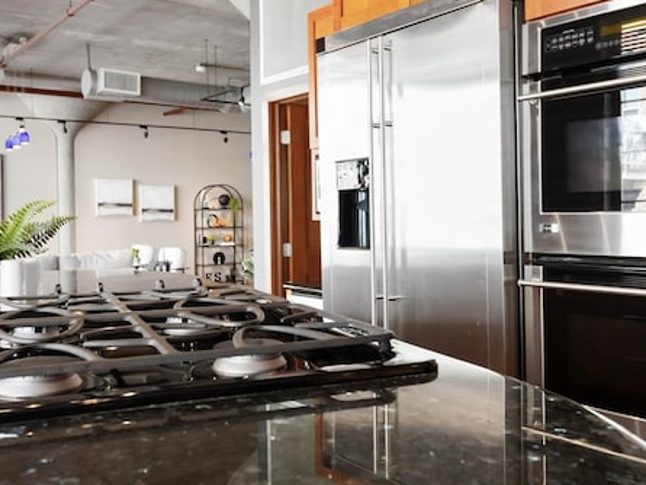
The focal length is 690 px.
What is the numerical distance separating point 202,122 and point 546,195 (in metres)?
9.28

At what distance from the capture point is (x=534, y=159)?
6.80 ft

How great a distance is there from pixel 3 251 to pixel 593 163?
1726mm

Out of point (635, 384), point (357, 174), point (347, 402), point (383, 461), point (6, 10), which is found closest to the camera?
point (383, 461)

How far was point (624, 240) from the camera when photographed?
1.86 metres

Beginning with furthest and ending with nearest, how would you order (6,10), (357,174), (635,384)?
1. (6,10)
2. (357,174)
3. (635,384)

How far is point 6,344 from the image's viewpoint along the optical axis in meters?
0.94

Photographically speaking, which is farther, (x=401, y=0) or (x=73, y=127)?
(x=73, y=127)

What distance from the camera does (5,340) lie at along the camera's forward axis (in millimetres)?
901

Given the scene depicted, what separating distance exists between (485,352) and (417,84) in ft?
3.04

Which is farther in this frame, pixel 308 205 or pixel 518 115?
pixel 308 205

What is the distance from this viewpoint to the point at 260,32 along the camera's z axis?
4199 millimetres

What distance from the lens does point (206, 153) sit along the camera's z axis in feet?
35.7

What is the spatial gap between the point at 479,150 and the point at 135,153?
28.6ft

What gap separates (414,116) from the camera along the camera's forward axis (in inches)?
94.4

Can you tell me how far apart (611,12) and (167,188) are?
9.14 m

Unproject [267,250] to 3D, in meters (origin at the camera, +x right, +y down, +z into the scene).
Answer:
(-0.35, 0.05, 4.36)

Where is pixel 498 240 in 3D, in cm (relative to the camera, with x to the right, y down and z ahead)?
(53, -1, 211)

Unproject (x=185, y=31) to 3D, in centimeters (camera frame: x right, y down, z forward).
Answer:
(-135, -207, 672)

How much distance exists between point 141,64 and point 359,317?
6.41 metres

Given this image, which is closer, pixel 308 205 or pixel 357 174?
pixel 357 174

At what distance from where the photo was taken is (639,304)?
183cm

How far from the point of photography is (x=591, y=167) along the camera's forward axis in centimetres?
194
